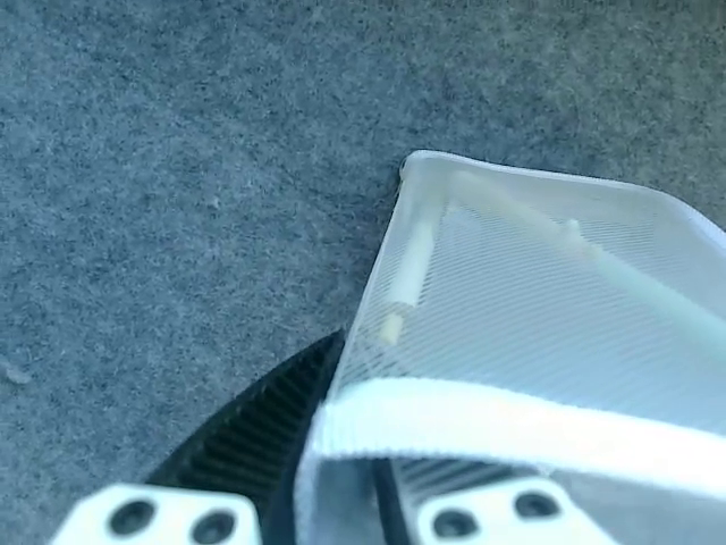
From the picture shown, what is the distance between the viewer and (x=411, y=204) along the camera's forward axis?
0.800 ft

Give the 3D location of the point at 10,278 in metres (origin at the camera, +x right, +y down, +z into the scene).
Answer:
(-0.170, 0.003, 0.248)

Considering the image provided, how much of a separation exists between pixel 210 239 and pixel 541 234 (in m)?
0.161

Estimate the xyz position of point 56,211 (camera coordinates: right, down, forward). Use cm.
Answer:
(-14.9, -2.9, 25.0)

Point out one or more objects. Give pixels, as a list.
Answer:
- mesh (533,319)

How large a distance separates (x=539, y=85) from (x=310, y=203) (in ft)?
0.434

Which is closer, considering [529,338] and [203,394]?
[529,338]

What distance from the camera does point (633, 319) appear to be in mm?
239

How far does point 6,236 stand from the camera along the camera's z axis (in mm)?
248

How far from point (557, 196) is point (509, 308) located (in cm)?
6.3

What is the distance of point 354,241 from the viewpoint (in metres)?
0.259

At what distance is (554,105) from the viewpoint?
265 millimetres

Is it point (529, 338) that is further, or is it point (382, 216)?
point (382, 216)

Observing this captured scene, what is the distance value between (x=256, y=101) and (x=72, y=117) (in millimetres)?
89

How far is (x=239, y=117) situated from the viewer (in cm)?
25.6

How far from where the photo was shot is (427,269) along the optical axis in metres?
0.236

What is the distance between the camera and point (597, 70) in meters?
0.266

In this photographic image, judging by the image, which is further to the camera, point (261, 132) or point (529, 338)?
point (261, 132)
